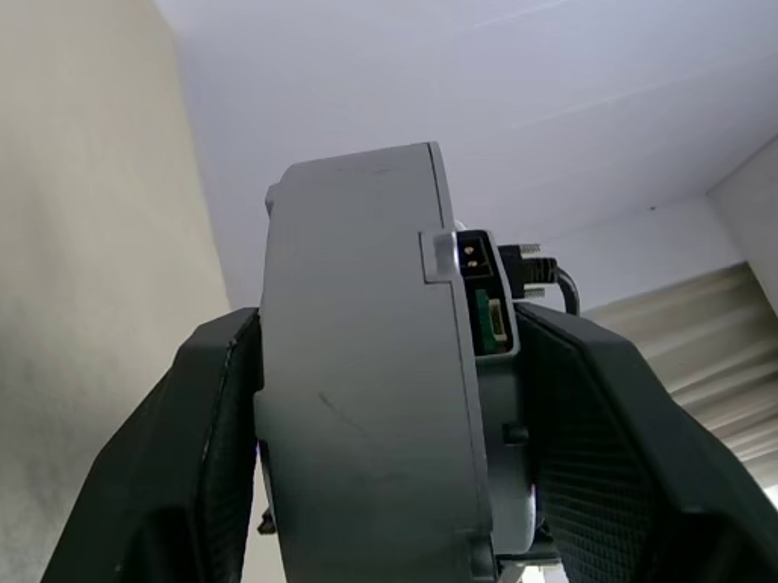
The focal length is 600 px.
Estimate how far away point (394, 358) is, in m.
0.080
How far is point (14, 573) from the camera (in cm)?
19.3
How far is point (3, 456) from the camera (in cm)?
20.6
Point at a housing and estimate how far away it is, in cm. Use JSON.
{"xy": [364, 403], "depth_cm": 7.8}
